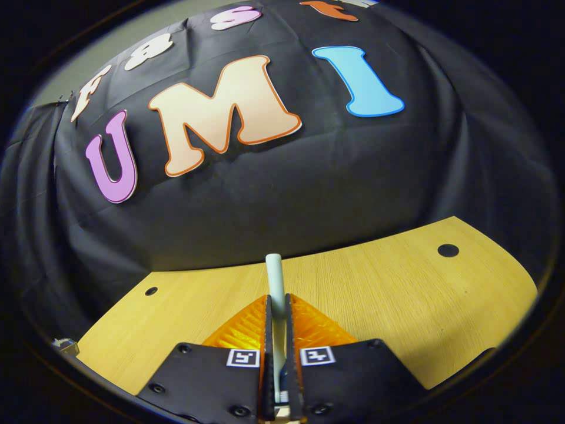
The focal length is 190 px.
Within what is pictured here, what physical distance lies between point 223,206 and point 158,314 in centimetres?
37.7

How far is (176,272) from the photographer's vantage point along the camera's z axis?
56.0 cm

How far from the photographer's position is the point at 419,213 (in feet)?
1.458

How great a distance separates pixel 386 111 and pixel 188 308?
74.4 cm

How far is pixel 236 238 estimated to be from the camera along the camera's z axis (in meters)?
0.497

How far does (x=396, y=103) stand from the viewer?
35.5 cm

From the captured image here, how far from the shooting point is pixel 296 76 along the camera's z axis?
0.361 m

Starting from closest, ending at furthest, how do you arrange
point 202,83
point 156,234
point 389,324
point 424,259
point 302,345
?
point 302,345 < point 389,324 < point 424,259 < point 202,83 < point 156,234

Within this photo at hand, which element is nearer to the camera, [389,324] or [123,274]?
[389,324]

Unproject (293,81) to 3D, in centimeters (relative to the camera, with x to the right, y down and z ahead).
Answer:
(3.1, -37.2, 36.7)

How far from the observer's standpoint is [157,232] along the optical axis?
48.9 centimetres

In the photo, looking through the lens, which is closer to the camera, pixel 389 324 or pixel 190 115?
pixel 389 324

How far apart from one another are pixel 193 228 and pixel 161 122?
349mm

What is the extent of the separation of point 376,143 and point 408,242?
0.285 m

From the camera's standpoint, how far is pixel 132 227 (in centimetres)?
47.8

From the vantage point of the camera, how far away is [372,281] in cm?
31.4

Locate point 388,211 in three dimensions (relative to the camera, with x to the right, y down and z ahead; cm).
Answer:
(28.5, -0.3, 45.0)

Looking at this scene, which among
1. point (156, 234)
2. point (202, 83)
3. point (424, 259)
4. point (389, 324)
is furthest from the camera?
point (156, 234)

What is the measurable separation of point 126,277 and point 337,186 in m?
0.883

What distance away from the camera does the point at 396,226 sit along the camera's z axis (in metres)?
0.461

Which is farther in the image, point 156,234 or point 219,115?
point 156,234

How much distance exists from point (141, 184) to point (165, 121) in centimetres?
21.5

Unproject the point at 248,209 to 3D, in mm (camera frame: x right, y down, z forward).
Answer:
(-85, -8, 470)
